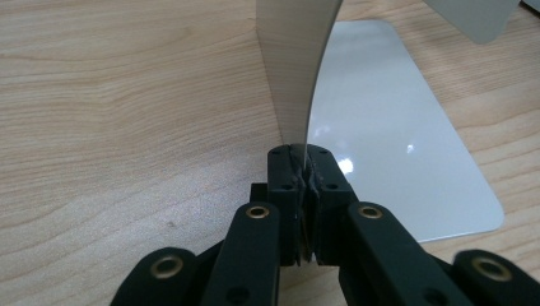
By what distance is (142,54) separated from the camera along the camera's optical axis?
0.488 ft

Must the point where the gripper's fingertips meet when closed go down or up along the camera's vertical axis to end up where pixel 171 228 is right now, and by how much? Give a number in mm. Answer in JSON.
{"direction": "down", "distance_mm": 21}

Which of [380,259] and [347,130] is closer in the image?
[380,259]

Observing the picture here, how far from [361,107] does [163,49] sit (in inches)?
4.38

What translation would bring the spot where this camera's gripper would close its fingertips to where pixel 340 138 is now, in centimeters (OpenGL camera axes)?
(2.2, 1.3, -1.5)

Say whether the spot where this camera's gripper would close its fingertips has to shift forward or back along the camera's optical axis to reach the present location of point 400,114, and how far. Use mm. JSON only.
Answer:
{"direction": "forward", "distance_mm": 25}

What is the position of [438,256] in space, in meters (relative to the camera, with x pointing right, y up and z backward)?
(0.063, -0.039, -0.101)

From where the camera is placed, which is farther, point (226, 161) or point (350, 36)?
point (350, 36)

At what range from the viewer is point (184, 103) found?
0.13m

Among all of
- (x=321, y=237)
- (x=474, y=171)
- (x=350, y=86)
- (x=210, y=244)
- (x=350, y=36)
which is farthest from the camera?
(x=350, y=36)

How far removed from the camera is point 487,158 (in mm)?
126

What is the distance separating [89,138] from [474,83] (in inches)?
7.81

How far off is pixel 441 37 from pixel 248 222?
0.18 m

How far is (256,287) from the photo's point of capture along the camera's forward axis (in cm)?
4.9

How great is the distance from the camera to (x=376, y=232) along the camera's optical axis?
0.202 ft

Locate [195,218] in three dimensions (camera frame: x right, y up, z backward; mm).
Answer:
(-28, -25, -104)

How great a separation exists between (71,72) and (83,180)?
0.214 feet

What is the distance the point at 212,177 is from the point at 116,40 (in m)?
0.10

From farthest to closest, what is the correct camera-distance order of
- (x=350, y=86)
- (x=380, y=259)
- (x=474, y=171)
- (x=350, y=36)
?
(x=350, y=36) → (x=350, y=86) → (x=474, y=171) → (x=380, y=259)

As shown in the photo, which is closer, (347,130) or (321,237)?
(321,237)

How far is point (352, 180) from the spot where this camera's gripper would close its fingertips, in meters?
0.03

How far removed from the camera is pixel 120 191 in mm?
108

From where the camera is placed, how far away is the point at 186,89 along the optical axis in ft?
0.45

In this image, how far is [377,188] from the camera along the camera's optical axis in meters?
0.12

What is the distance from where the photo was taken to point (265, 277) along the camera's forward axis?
51 millimetres

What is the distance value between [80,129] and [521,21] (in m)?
0.28

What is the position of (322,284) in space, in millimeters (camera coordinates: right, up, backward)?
(19, -46, -95)
